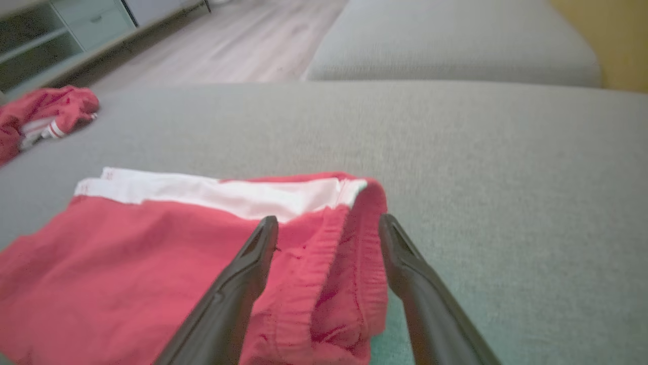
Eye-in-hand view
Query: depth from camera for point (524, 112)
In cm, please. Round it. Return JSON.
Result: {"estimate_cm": 25}
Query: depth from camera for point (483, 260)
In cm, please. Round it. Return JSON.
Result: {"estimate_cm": 16}
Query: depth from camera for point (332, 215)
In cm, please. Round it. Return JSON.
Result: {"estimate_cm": 13}
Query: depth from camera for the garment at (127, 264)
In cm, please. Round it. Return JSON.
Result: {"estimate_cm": 18}
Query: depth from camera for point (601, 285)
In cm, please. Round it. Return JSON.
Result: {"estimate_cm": 14}
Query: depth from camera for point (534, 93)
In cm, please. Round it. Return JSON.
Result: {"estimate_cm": 28}
